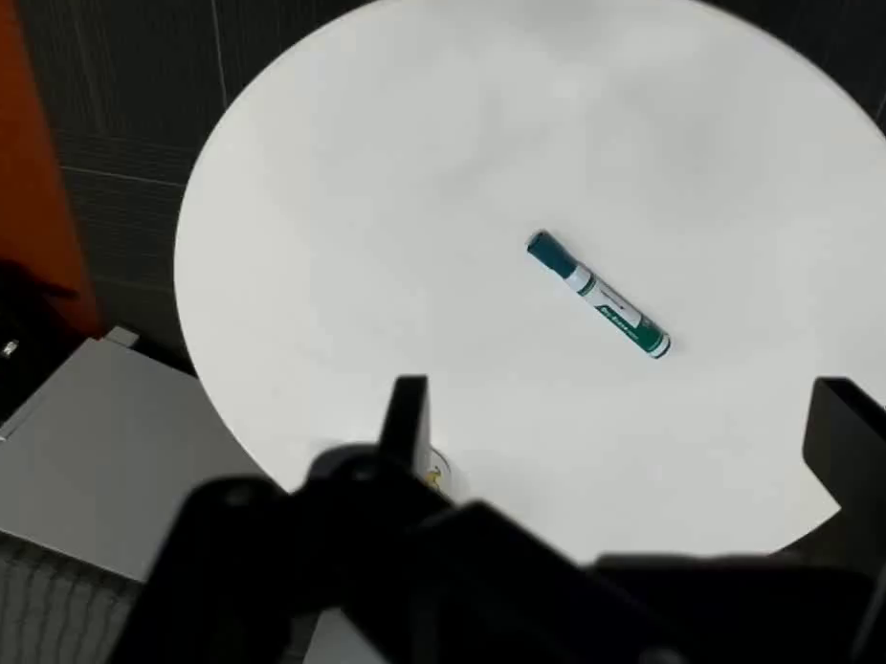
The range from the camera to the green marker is 50.4 cm.
